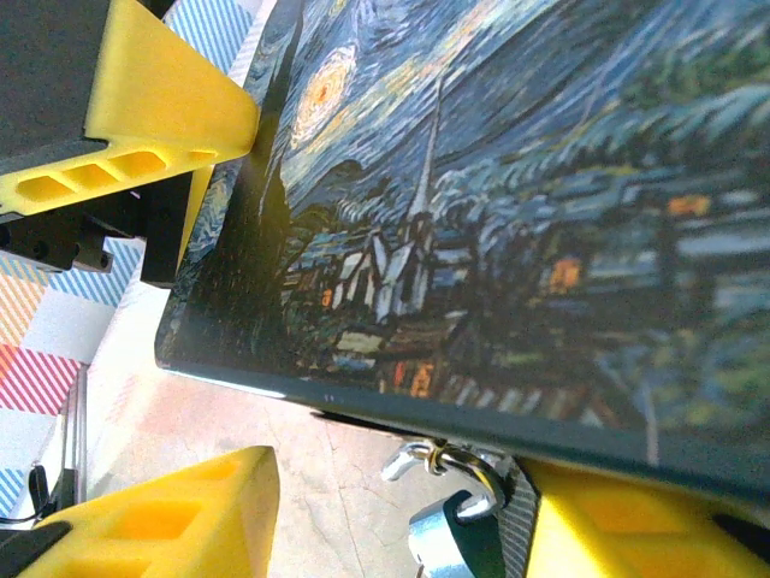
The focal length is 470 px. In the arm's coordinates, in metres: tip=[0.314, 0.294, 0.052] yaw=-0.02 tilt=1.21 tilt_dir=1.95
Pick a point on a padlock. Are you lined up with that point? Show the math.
Padlock: pixel (448, 537)
Going straight down, the gripper lands at: (454, 483)
Gap right in the image: about -0.002 m
Gap up in the image: about -0.011 m
Image right, in the arm's axes = (cos(yaw), sin(yaw)) = (cos(-0.02), sin(-0.02)) = (1.000, -0.020)
Image up, in the arm's axes = (-sin(yaw), cos(yaw)) = (0.020, 1.000)
Move = gap right * image right + gap up * image up = -0.002 * (1.000, -0.020) + (-0.011) * (0.020, 1.000) = (-0.002, -0.011) m
Target = tip + move = (0.314, 0.294) + (-0.002, -0.011) = (0.312, 0.283) m
Length of the move = sqrt((-0.002)^2 + (-0.011)^2) = 0.011 m
Lined up (within 0.02 m)? 0.011 < 0.02, so yes
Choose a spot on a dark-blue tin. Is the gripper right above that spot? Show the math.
Dark-blue tin: pixel (542, 218)
Going straight down, the gripper lands at: (454, 483)
Gap right in the image: about 0.056 m
Gap up in the image: about 0.008 m
Image right, in the arm's axes = (cos(yaw), sin(yaw)) = (cos(-0.02), sin(-0.02)) = (1.000, -0.020)
Image up, in the arm's axes = (-sin(yaw), cos(yaw)) = (0.020, 1.000)
Move = gap right * image right + gap up * image up = 0.056 * (1.000, -0.020) + 0.008 * (0.020, 1.000) = (0.056, 0.007) m
Target = tip + move = (0.314, 0.294) + (0.056, 0.007) = (0.370, 0.301) m
Length of the move = sqrt(0.056^2 + 0.007^2) = 0.056 m
Lined up (within 0.02 m)? 0.056 >= 0.02, so no
